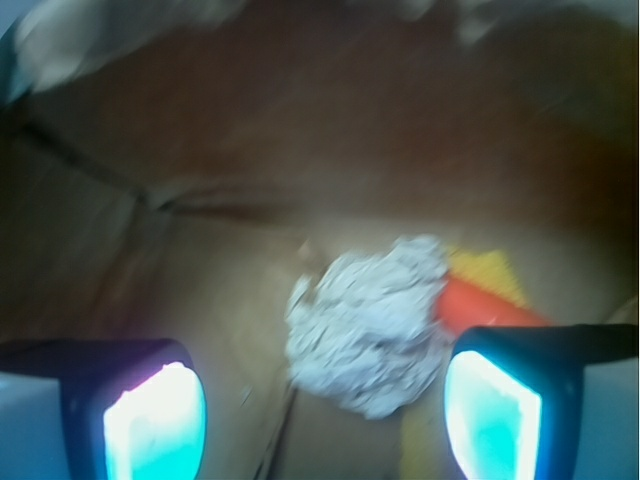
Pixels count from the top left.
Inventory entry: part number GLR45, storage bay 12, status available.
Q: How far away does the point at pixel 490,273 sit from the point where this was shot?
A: 0.130 meters
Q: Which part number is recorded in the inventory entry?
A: Part number GLR45.
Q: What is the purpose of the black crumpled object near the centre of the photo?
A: The crumpled object is not black but white or pale grey, and its purpose is not evident from the photo.
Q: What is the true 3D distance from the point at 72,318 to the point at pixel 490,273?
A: 0.192 meters
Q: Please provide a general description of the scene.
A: A crumpled, whitish object lies on a brown, creased surface, with a smooth orange-red item and a yellow item beside it. Two dark gripper fingers with brightly glowing, cyan-tinted inner surfaces enter from the lower corners. The image is somewhat blurred, and parts of pale material are visible along the upper edge.
